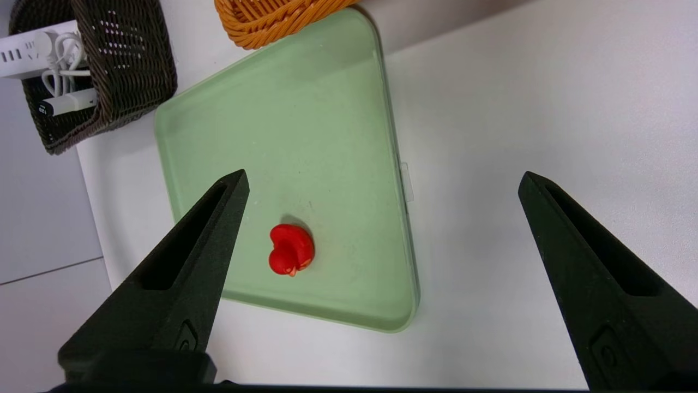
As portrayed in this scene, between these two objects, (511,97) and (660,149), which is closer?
(660,149)

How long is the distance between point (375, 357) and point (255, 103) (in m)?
0.279

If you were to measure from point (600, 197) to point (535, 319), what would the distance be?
9.1 centimetres

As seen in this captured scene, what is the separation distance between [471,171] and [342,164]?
0.113m

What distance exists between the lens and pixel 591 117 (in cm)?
19.8

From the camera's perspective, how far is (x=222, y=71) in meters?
0.382

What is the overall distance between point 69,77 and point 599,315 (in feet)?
2.062

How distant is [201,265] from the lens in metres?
0.084

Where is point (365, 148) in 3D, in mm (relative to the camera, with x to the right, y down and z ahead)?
(11, -42, 294)

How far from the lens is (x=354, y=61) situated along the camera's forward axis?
28.5 cm

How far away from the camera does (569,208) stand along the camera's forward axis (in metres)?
0.091

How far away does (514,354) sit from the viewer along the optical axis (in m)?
0.248

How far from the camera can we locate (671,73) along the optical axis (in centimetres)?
17.5

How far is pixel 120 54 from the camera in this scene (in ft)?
1.286

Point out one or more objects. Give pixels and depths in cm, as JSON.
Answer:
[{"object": "green tray", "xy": [283, 126], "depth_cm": 35.0}, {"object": "red rubber duck", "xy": [290, 249], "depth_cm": 33.6}]

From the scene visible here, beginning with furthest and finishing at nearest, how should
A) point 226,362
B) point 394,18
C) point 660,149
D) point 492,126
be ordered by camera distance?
1. point 226,362
2. point 394,18
3. point 492,126
4. point 660,149

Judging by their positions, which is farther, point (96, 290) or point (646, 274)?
point (96, 290)

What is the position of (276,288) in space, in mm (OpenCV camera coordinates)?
(-86, 102, 403)
